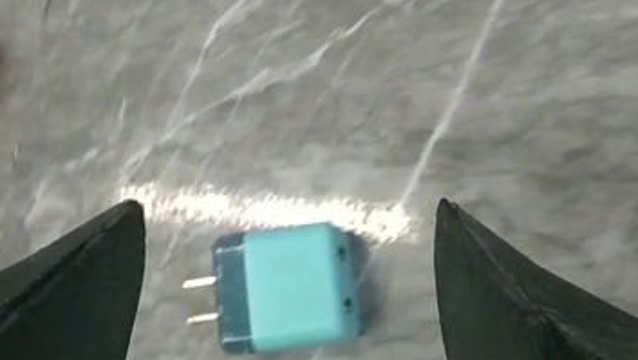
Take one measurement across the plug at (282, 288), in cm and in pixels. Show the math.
True span ≈ 4.8 cm
Edge pixels: (216, 296), (354, 280)
Apparent span = √((354 - 216)² + (296 - 280)²) = 139 px
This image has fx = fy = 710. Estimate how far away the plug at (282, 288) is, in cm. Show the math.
Depth = focal length · true span / apparent span = 710 · 4.8 / 139 = 24.5 cm
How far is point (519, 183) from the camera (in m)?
0.249
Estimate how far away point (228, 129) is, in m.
0.291
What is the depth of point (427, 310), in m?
0.249
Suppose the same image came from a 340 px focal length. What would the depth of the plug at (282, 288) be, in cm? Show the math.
Depth = focal length · true span / apparent span = 340 · 4.8 / 139 = 11.7 cm
